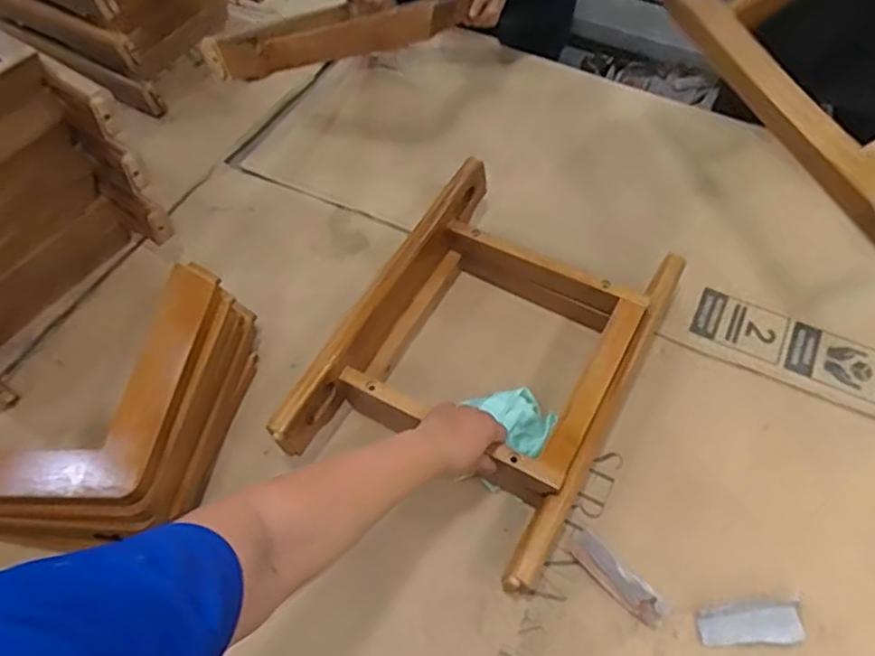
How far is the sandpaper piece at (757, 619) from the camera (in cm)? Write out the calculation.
Endpoints: (695, 623), (801, 621)
Physical size ≈ 11.6 cm
Size in pixels = √((801 − 695)² + (623 − 621)²) = 106 px
Focal length ≈ 660 px
Depth = focal length × physical size / size in pixels = 660 × 11.6 / 106 = 72.2 cm
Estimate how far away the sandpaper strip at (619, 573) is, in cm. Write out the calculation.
Endpoints: (568, 534), (662, 618)
Physical size ≈ 14.3 cm
Size in pixels = √((662 − 568)² + (618 − 534)²) = 126 px
Depth = focal length × physical size / size in pixels = 660 × 14.3 / 126 = 74.9 cm
